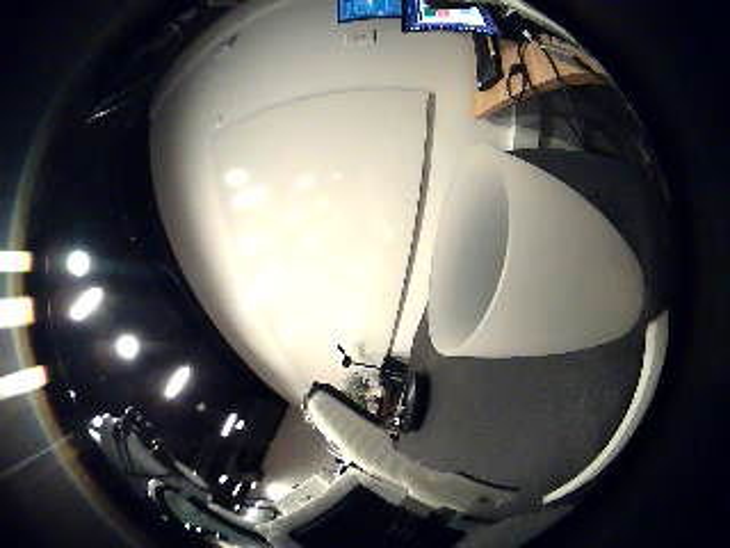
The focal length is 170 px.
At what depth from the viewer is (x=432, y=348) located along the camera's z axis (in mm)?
630

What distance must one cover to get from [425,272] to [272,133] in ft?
3.433

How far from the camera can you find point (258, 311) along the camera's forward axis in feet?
5.099

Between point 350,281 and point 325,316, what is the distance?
1.439 feet

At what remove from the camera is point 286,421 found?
389.2 centimetres

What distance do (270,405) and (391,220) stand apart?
5560mm

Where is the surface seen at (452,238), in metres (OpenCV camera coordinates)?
(0.053, -0.019, 0.094)

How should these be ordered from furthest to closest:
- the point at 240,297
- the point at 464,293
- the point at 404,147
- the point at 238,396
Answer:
the point at 238,396, the point at 240,297, the point at 404,147, the point at 464,293

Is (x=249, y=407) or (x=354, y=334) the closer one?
(x=354, y=334)

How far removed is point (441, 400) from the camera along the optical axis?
0.380 m

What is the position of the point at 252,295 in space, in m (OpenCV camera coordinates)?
(-1.028, 0.237, 1.440)

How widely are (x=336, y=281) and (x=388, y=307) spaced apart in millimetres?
361

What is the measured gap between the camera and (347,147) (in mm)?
623

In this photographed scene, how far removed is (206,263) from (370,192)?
6.073 feet

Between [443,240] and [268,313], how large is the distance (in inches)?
69.99

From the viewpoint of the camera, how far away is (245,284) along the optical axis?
4.528 feet

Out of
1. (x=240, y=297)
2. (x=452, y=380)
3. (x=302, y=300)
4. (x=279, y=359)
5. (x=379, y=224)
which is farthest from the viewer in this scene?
(x=279, y=359)

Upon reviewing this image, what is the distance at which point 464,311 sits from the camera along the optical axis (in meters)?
0.075

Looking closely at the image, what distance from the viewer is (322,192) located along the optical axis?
76.8 centimetres

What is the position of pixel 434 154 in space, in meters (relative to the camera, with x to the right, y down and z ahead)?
(0.279, -0.450, 0.562)

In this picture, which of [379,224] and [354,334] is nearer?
[379,224]

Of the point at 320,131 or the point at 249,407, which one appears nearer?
the point at 320,131

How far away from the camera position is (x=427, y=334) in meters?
0.762
